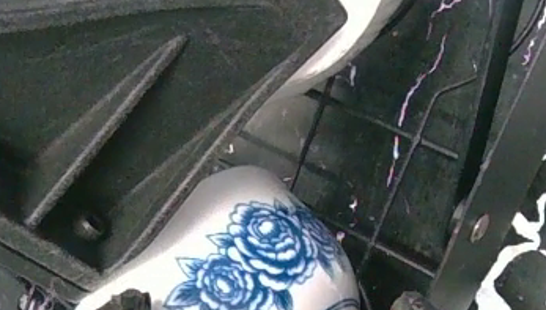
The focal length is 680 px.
pixel (213,30) distance from viewpoint	0.14 m.
pixel (320,277)-pixel (433,147) closer to camera	Pixel (320,277).
measured depth of pixel (386,40)	0.24 m.
pixel (276,243) depth estimate	0.16 m.
point-to-point distance pixel (433,147)–pixel (213,30)	0.12 m.
depth reading for pixel (222,121)	0.15 m.
camera-to-pixel (55,123) distance	0.14 m.
